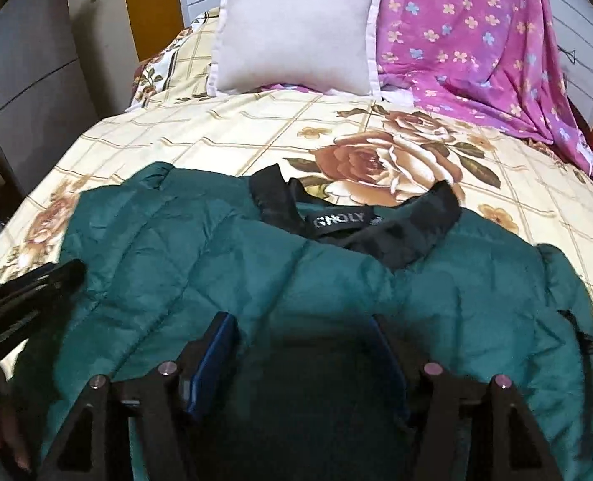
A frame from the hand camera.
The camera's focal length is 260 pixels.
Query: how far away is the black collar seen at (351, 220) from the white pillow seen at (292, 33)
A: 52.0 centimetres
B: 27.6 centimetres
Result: A
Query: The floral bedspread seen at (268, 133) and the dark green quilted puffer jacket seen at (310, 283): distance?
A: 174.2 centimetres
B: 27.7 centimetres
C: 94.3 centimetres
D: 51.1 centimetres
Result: B
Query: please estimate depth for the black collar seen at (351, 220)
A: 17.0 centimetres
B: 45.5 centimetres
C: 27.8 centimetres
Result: A
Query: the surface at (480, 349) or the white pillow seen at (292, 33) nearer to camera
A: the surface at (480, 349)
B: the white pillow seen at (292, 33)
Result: A
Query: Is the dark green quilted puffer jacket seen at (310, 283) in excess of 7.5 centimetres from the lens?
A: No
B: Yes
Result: B
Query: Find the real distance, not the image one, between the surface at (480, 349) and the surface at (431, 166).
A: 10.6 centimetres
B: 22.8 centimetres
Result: B
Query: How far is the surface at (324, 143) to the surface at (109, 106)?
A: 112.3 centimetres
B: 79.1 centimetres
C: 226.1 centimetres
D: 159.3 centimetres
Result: D
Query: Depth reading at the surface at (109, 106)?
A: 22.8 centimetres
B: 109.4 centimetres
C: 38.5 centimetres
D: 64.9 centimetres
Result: B
